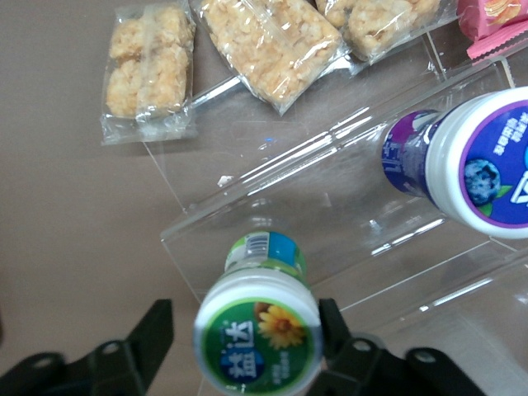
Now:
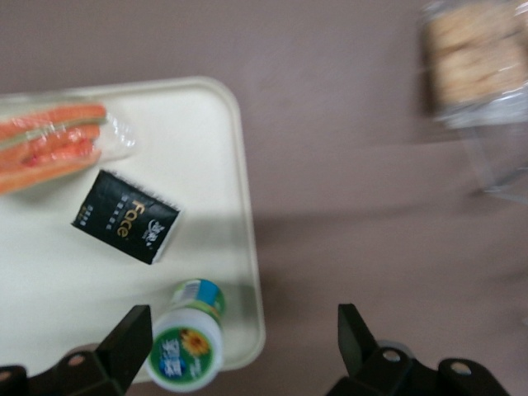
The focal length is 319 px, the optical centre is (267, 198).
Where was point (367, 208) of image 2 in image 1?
[86, 219]
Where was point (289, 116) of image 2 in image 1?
[1, 127]
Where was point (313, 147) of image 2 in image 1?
[27, 158]
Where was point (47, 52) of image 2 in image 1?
out of view
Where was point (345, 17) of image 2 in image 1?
[42, 26]
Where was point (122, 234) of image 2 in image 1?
out of view
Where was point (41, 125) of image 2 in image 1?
out of view
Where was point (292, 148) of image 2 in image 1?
[8, 158]
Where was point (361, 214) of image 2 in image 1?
[81, 224]
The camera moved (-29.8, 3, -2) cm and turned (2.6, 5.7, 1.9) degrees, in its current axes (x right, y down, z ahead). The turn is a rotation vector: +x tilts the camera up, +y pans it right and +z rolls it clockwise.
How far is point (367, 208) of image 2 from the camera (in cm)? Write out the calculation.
Same point in image 1: (86, 219)
Lens distortion: small
With the camera's turn undone = (86, 219) rotated by (-2.6, -5.7, -1.9) degrees = (42, 242)
Parallax in x = 42 - 367 = -325 px
Pixels from centre = 42 - 267 = -225 px
Depth = (focal length * move right - pixels from centre * move ahead) / parallax = (319 * (-29.8) - (-225) * (-2)) / (-325) = (-9506.2 - 450) / (-325) = -9956.2 / (-325) = 30.6 cm
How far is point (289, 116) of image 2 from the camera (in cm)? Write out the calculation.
Same point in image 1: (1, 127)
Lens distortion: small
With the camera's turn undone = (1, 127) rotated by (-2.6, -5.7, -1.9) degrees = (-57, 146)
Parallax in x = -57 - 289 = -346 px
Pixels from centre = -57 - 267 = -324 px
Depth = (focal length * move right - pixels from centre * move ahead) / parallax = (319 * (-29.8) - (-324) * (-2)) / (-346) = (-9506.2 - 648) / (-346) = -10154.2 / (-346) = 29.3 cm
